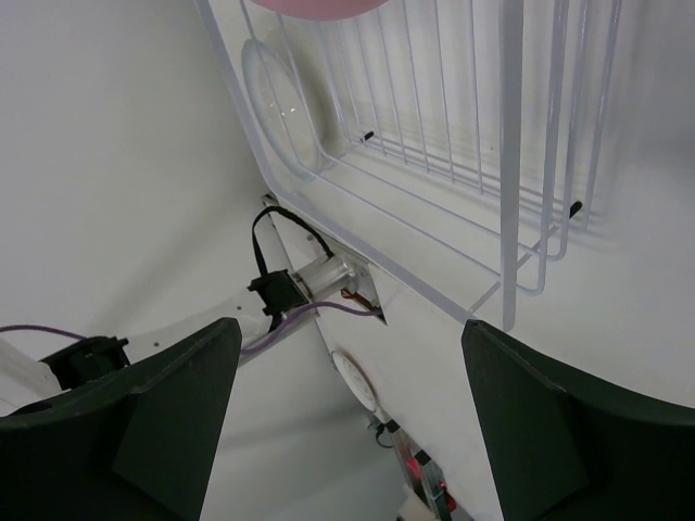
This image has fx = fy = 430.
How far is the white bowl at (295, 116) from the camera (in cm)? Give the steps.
Actual size ≈ 17.8 cm
Opposite edges: (253, 40), (318, 171)
Apparent size = sqrt((318 - 253)^2 + (171 - 40)^2) = 146 px
Depth = focal length * actual size / apparent size = 430 * 17.8 / 146 = 52.4 cm
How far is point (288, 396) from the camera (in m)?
1.30
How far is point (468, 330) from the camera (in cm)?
14.3
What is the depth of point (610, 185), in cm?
25.6
